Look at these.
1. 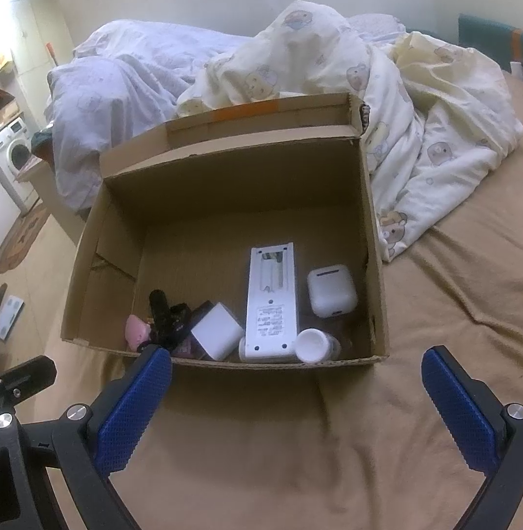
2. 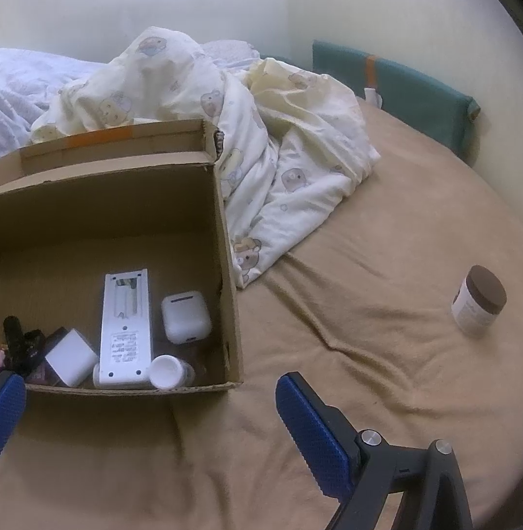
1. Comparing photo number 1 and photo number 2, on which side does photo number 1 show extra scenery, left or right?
Left.
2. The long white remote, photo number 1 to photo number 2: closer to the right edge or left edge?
Left edge.
